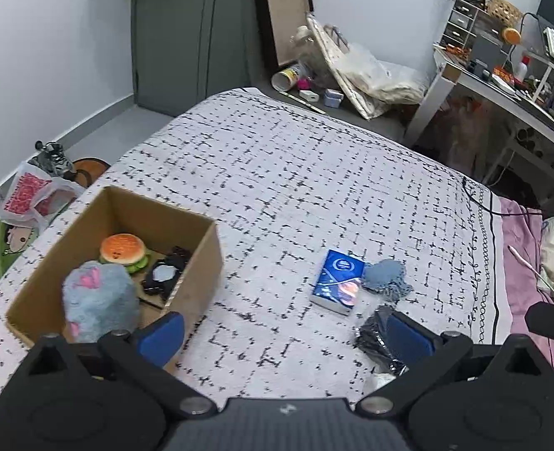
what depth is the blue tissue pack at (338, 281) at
Around 13.9 in.
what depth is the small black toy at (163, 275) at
Around 12.9 in.
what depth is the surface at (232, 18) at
Around 41.4 in.
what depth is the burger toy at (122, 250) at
Around 13.0 in.
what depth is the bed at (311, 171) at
Around 20.9 in.
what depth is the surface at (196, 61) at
Around 49.1 in.
